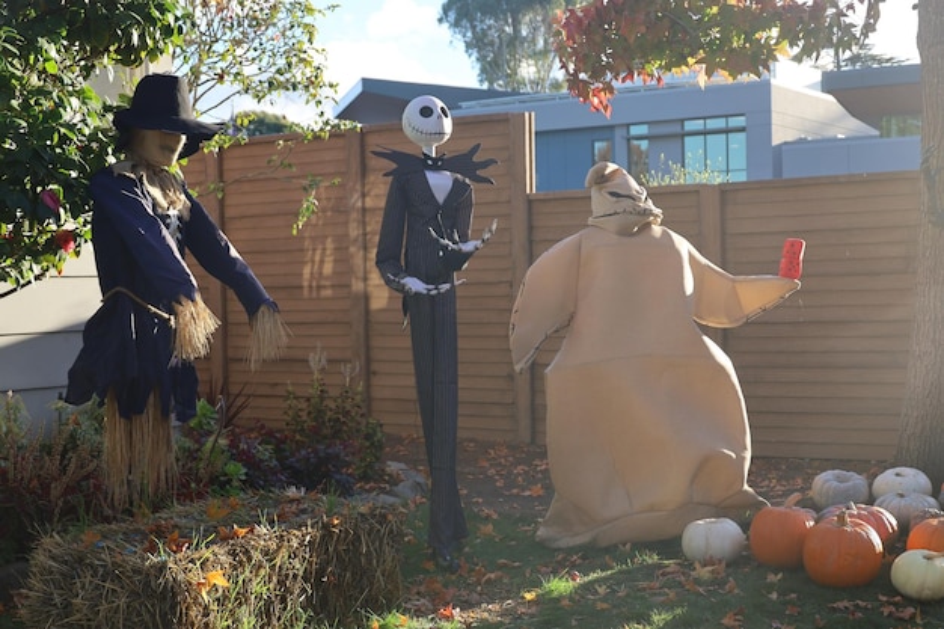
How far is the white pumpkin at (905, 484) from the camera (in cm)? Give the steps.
Edge pixels: (871, 486), (931, 481)
Real size: about 31.4 cm
Apparent size = sqrt((931 - 871)^2 + (486 - 481)^2) = 60 px
Focal length: about 1200 px
Distance from the camera = focal length * real size / apparent size = 1200 * 31.4 / 60 = 628.0 cm
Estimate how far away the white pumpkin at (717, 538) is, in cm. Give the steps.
Edge pixels: (681, 541), (746, 541)
Real size: about 30.4 cm
Apparent size = 746 - 681 = 65 px
Distance from the camera = focal length * real size / apparent size = 1200 * 30.4 / 65 = 561.2 cm
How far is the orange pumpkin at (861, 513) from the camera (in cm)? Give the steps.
Edge pixels: (823, 509), (897, 540)
Real size: about 36.2 cm
Apparent size = sqrt((897 - 823)^2 + (540 - 509)^2) = 80 px
Distance from the camera = focal length * real size / apparent size = 1200 * 36.2 / 80 = 543.0 cm
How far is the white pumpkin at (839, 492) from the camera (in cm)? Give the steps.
Edge pixels: (809, 492), (868, 482)
Real size: about 31.4 cm
Apparent size = sqrt((868 - 809)^2 + (492 - 482)^2) = 60 px
Distance from the camera = focal length * real size / apparent size = 1200 * 31.4 / 60 = 628.0 cm
